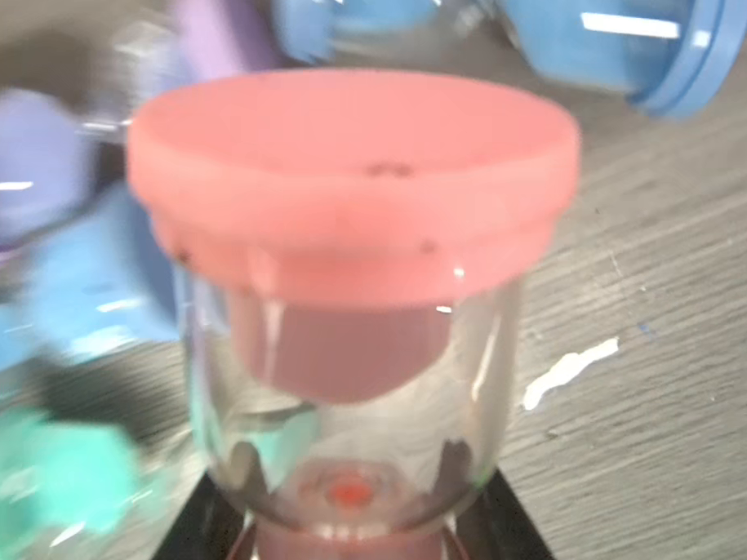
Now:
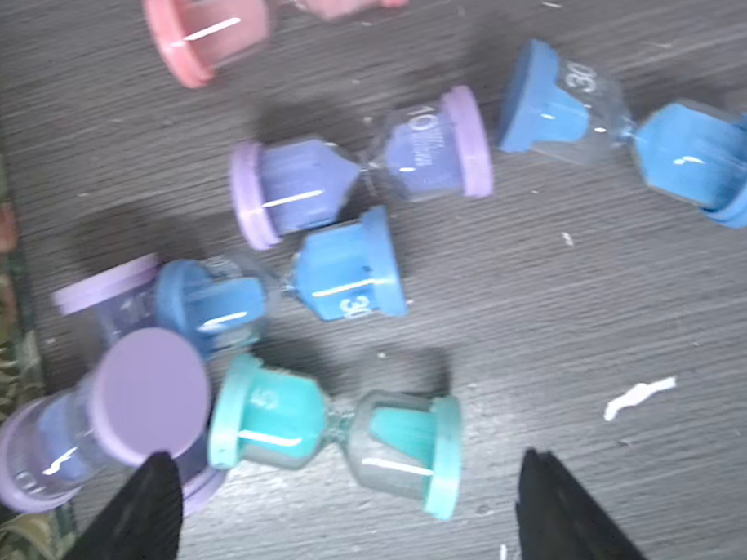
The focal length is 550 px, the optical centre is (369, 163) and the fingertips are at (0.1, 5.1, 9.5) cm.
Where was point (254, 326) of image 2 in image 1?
[18, 369]
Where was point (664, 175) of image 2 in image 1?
[560, 54]
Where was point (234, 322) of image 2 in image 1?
out of view
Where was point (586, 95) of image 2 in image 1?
out of view
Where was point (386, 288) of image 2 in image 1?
[139, 311]
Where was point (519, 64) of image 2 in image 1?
out of view
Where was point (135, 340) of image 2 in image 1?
out of view
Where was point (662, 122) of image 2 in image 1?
out of view
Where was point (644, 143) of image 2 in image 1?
[520, 6]
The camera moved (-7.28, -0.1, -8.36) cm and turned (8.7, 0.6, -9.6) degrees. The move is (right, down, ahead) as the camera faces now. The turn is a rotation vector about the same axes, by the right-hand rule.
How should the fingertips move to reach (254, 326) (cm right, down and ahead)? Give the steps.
Same point in image 1: (18, 369)
Lens distortion: small
Corrected for the turn = (18, 369) rotated by (-8.7, -0.6, 9.6) degrees = (-52, 404)
Shift in x = -52 − 254 = -306 px
Pixels from centre = -52 − 369 = -421 px
Depth = (focal length × move right − pixels from centre × move ahead) / shift = (550 × (-7.28) − (-421) × (-8.36)) / (-306) = (-4004 − 3519.56) / (-306) = -7523.56 / (-306) = 24.6 cm
Right of the camera ≈ -5.1 cm
Down from the camera ≈ 6.8 cm
From the fingertips = (right, down, depth) − fingertips = (-5.1, 6.8, 24.6) − (0.1, 5.1, 9.5) = (-5.2, 1.7, 15.1) cm
Would closing now pinch that exact spot? no
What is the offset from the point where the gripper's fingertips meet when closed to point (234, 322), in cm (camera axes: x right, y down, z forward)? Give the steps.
Same point in image 1: out of view, so can't triangulate
Depth ≈ 23.5 cm
Right of the camera ≈ -5.8 cm
Down from the camera ≈ 6.3 cm
From the fingertips = (right, down, depth) − fingertips = (-5.8, 6.3, 23.5) − (0.1, 5.1, 9.5) = (-5.9, 1.2, 14.0) cm
Would closing now pinch that exact spot? no
